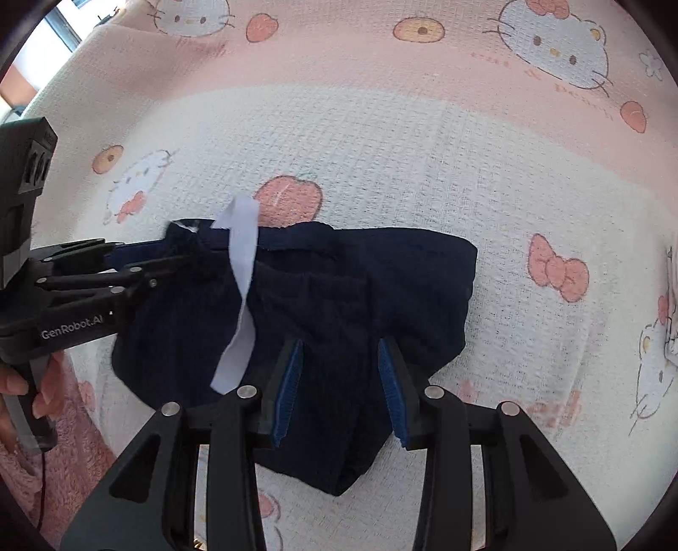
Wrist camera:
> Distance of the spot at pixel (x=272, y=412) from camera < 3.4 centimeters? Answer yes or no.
no
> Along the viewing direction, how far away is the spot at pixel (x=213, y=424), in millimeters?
It's roughly 61 millimeters from the lens.
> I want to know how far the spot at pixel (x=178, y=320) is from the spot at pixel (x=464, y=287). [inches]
Around 6.9 inches.
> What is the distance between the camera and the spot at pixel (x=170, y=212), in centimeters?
About 21.7 centimeters from the camera.
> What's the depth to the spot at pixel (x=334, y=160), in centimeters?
About 19.1 centimeters from the camera.
